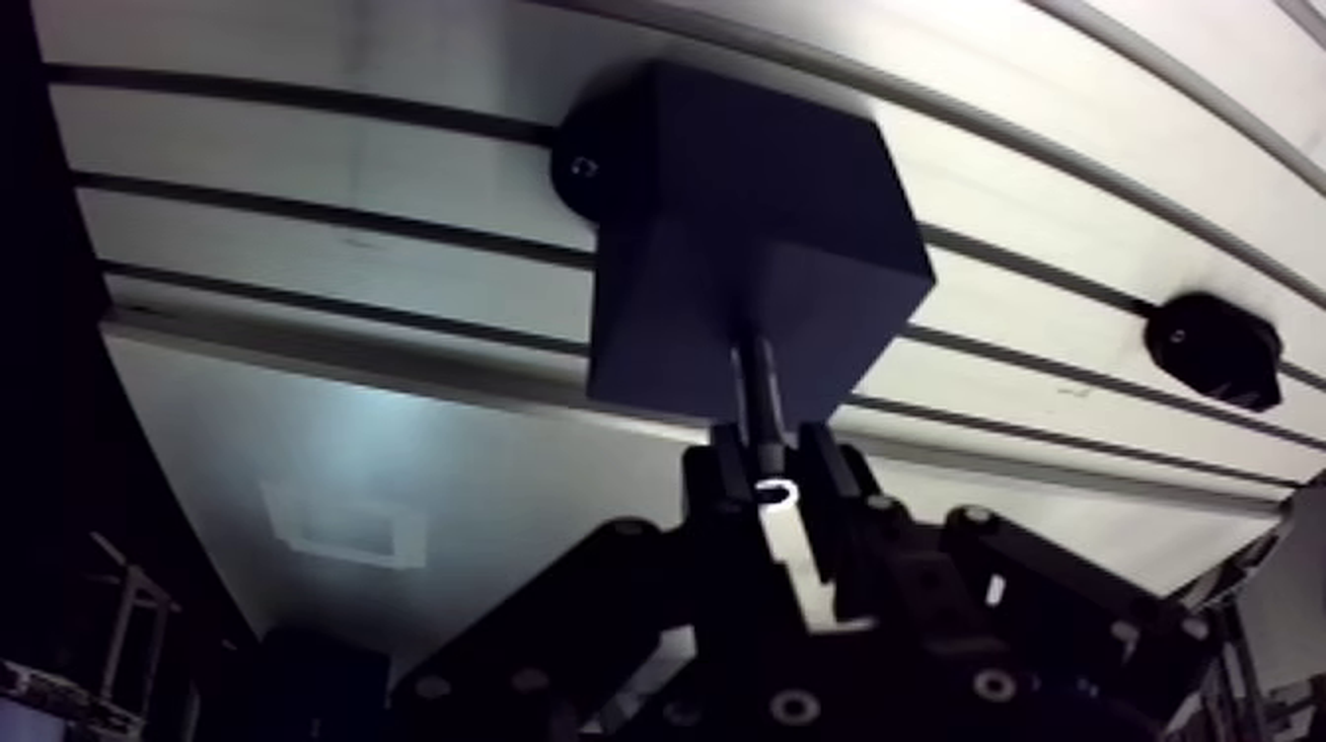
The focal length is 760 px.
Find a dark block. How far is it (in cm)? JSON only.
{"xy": [735, 184], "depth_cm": 17.9}
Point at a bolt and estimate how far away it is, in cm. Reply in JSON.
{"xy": [991, 683], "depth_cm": 8.0}
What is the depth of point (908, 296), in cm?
18.2
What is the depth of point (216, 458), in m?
0.36
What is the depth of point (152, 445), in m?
0.36
